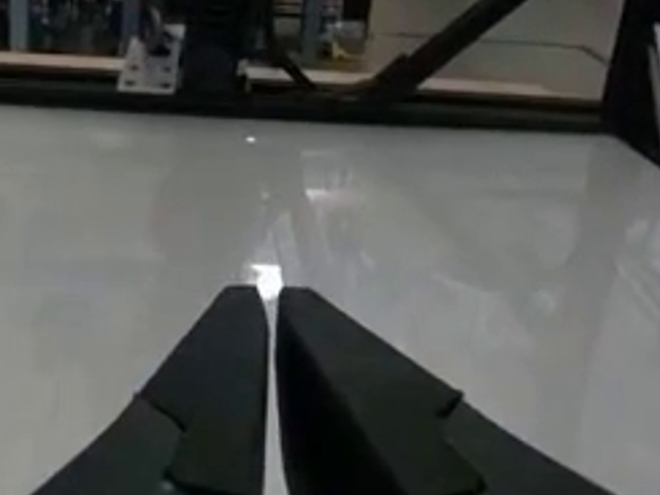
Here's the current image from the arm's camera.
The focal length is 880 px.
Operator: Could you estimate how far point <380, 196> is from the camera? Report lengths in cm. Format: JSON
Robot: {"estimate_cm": 62.3}
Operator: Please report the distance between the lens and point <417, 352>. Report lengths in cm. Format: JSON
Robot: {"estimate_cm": 44.8}
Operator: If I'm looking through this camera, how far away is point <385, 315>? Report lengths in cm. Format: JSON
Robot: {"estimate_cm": 47.7}
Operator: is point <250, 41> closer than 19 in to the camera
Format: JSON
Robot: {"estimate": false}
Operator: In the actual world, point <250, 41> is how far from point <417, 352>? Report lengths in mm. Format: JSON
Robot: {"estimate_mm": 380}
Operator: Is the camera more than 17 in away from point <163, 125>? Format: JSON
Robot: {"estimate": true}
